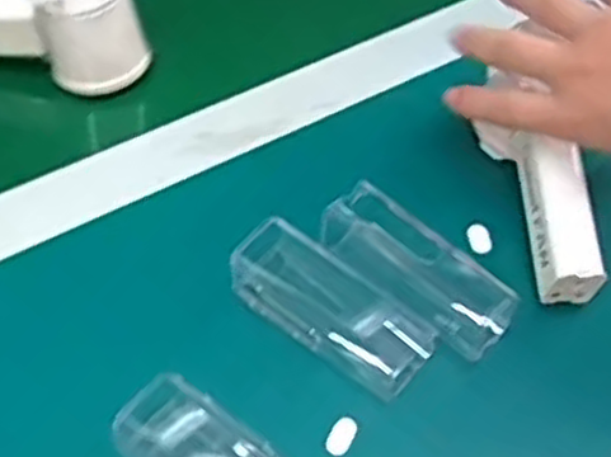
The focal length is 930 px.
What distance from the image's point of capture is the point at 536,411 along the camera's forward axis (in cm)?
50.0

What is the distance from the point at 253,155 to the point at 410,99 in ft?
0.316

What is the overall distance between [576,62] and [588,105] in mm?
24

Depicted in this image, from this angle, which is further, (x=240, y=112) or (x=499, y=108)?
(x=240, y=112)

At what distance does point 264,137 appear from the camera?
0.537 m

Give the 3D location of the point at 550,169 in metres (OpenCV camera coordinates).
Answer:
(0.125, -0.030, 0.474)

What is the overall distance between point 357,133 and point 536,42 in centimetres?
11.2

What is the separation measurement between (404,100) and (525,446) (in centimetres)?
20.5

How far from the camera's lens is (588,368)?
1.680ft

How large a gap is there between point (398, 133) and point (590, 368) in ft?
0.561

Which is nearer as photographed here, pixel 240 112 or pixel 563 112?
pixel 563 112

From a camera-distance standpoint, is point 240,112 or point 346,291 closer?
point 346,291

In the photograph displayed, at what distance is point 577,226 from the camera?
45.7 cm

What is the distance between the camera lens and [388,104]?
1.756 feet

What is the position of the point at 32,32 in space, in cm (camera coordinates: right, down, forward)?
(-15.4, -11.0, 53.9)

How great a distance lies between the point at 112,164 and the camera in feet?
1.719

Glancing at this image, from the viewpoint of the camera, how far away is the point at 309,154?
0.521m

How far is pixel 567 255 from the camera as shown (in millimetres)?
450

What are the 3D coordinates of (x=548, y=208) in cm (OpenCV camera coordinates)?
(12.3, -1.0, 46.8)

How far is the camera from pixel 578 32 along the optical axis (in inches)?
17.75

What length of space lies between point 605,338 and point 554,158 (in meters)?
0.116
